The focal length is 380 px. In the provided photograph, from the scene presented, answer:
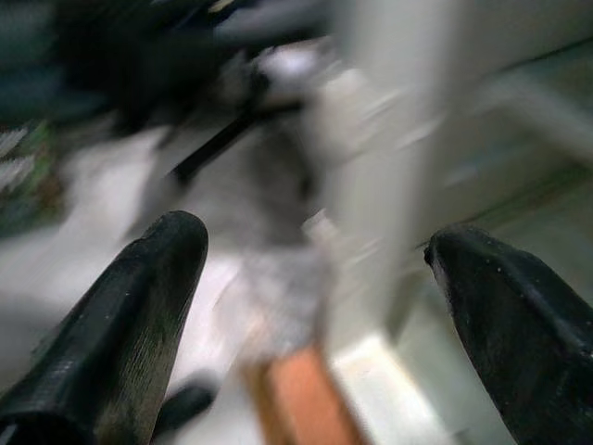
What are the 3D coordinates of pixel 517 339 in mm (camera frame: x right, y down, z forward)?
(40, 22, 67)

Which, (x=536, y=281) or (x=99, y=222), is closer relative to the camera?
(x=536, y=281)

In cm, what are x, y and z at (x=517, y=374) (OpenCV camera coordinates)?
(4.0, 2.8, 6.8)

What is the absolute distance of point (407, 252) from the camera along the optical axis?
0.974 ft

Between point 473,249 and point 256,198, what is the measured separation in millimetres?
884

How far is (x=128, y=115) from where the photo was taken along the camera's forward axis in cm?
85.6

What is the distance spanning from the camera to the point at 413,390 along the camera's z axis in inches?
17.90

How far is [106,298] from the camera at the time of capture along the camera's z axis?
6.2 cm

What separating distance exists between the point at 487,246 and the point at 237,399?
0.711 metres

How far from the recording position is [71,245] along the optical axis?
90.0cm

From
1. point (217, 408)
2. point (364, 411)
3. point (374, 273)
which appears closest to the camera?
point (374, 273)

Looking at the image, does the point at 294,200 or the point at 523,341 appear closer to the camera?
the point at 523,341

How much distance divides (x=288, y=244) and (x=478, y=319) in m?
0.801

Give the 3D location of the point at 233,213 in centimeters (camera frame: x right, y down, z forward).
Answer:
(-15.6, -1.4, 93.0)

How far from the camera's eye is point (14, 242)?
0.915m

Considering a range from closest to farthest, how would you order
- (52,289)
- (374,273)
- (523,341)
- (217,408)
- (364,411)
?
(523,341) < (374,273) < (364,411) < (217,408) < (52,289)

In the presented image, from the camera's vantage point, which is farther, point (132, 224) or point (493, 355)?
point (132, 224)

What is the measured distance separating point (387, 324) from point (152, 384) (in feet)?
1.313

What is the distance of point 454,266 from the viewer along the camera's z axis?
89mm

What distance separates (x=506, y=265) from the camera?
0.072 m

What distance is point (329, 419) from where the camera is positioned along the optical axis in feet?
1.996

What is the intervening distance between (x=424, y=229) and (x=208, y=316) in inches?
24.35

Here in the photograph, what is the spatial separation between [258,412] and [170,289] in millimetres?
664
